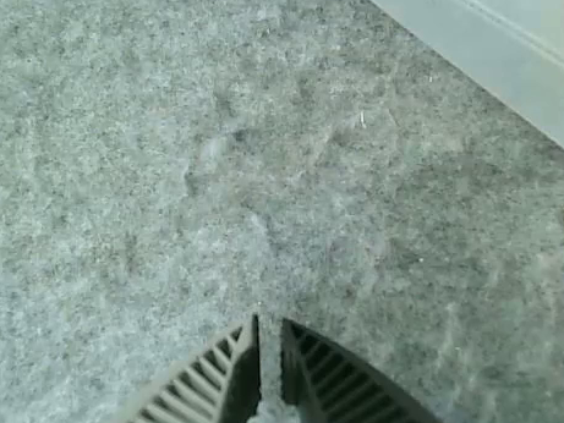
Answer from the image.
From the lens, pixel (130, 194) is about 0.17 metres away.
The distance from the camera to pixel (160, 274) is 0.16 metres.
Pixel (39, 179) is at a depth of 0.18 metres.
